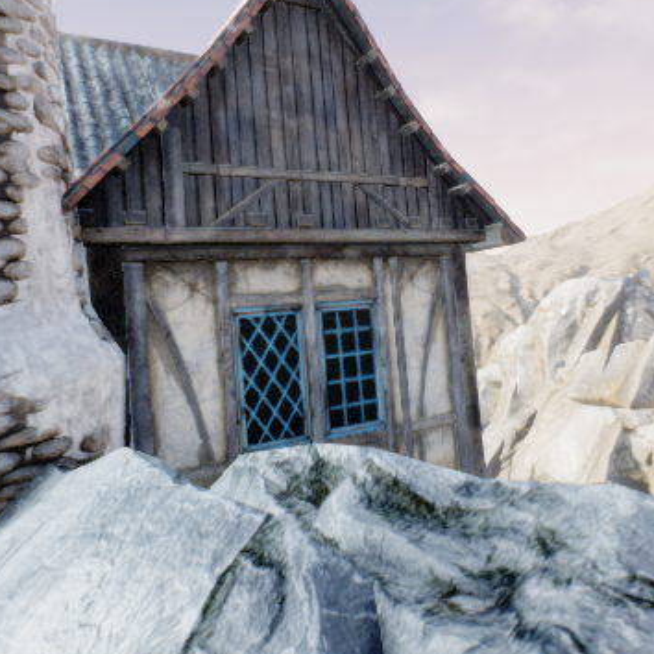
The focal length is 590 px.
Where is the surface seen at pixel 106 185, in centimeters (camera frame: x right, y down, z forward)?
(-178, -117, 481)

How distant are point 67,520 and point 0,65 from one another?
3066mm

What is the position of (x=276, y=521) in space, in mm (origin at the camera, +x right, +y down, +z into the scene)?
(-198, 774, 2504)

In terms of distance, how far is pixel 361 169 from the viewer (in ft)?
19.7

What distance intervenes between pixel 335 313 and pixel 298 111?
2.04m

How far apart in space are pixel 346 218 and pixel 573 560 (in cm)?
433

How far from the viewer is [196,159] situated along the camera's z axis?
5170mm

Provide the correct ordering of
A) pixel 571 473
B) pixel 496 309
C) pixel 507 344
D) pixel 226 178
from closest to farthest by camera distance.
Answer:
1. pixel 226 178
2. pixel 571 473
3. pixel 507 344
4. pixel 496 309

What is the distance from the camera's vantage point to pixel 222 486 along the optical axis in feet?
14.6

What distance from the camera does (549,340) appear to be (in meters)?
33.4

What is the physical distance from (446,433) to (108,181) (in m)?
4.31

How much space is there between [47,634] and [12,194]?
2.77 metres

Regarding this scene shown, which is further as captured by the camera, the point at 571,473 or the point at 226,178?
the point at 571,473

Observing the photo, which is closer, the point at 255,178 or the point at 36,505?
the point at 36,505

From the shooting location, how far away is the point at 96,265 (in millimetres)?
4936

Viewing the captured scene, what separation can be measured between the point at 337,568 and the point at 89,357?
2.62 metres

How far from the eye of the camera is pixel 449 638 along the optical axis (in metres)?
1.96

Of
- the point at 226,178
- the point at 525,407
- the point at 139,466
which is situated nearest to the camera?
the point at 139,466

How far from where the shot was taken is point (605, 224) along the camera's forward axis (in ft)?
233

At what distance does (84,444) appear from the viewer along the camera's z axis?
165 inches

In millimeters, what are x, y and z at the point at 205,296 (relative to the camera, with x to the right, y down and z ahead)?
(-1074, -298, 5370)

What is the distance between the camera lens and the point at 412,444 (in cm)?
639

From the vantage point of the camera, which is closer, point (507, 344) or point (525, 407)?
point (525, 407)
